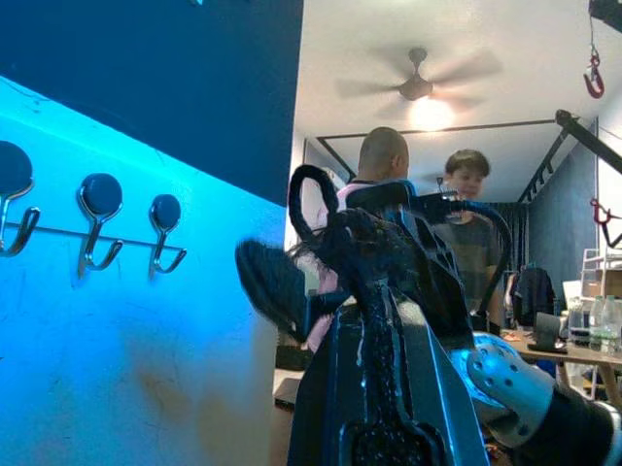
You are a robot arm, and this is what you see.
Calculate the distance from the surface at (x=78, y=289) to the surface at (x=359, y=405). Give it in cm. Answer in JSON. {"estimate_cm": 16.6}
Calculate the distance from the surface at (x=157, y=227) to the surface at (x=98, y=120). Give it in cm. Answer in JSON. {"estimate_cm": 6.4}
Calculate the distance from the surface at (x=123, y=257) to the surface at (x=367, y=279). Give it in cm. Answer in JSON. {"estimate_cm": 15.9}
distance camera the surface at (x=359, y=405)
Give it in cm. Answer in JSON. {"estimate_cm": 6.8}
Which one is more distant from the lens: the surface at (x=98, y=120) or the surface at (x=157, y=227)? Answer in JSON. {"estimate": "surface at (x=157, y=227)"}
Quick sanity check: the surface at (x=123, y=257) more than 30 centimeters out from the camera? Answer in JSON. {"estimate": false}
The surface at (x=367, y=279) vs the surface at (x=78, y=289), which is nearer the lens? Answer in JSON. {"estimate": "surface at (x=367, y=279)"}
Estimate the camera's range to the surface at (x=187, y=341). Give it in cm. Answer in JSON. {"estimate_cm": 25.5}
